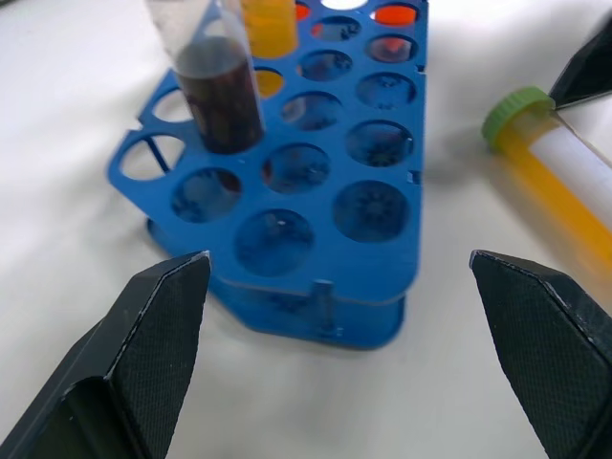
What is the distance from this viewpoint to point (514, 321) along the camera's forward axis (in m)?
0.081

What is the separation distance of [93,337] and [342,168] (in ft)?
0.359

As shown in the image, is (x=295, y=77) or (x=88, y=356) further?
(x=295, y=77)

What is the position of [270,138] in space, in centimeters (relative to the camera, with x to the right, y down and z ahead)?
(-1.5, -4.0, 16.4)

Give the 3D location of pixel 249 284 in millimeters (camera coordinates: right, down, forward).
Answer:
(-19, 18, 126)

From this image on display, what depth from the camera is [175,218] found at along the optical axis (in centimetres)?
14.5

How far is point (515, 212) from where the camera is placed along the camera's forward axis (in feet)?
0.603

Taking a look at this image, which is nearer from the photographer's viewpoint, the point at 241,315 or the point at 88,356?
the point at 88,356

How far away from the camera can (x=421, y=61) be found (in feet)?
0.613

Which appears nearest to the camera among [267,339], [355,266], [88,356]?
[88,356]

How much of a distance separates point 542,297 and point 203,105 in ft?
0.416

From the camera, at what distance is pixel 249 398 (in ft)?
0.474

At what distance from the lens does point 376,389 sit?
5.64 inches

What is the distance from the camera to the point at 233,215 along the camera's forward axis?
0.143 metres

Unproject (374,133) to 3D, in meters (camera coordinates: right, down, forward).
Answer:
(0.031, -0.044, 0.170)

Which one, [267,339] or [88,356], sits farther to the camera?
[267,339]

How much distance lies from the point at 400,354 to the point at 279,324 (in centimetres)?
5.0

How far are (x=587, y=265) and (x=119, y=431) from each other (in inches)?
7.41

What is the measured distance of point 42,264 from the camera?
0.189m

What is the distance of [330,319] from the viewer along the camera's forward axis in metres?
0.150

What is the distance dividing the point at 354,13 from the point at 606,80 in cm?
13.2

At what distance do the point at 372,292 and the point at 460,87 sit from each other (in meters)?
0.179

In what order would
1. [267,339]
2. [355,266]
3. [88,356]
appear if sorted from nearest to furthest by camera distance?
1. [88,356]
2. [355,266]
3. [267,339]
